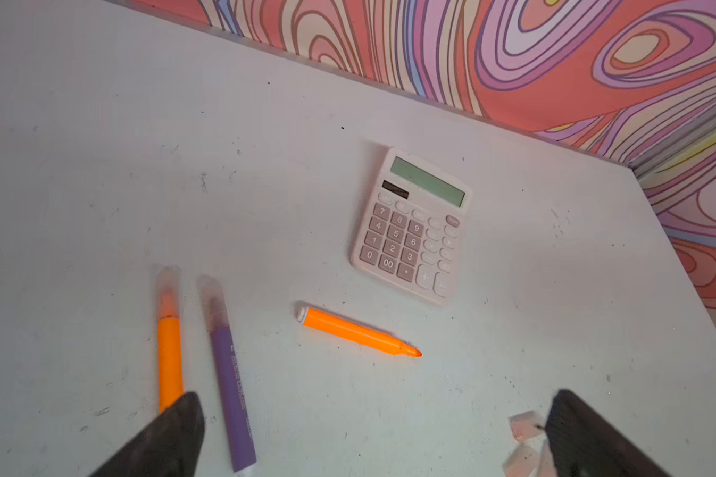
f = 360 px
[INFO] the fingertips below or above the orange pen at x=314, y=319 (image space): below
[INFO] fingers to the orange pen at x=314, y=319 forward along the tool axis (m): 0.180
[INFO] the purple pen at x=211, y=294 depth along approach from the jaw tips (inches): 7.0
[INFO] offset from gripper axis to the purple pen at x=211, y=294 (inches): left by 5.3 and down by 4.2
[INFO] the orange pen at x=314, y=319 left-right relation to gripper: left
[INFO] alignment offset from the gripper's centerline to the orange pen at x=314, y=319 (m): left by 0.051 and down by 0.132
